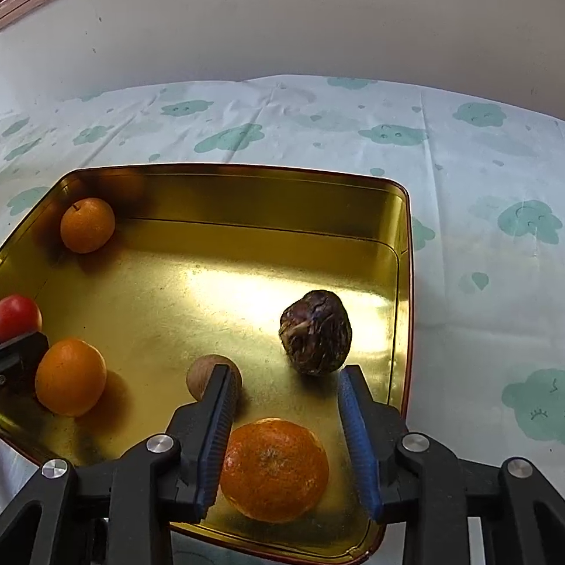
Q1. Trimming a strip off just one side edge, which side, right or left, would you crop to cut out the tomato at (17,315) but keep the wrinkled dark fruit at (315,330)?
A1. left

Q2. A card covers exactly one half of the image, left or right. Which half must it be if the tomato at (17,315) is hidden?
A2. left

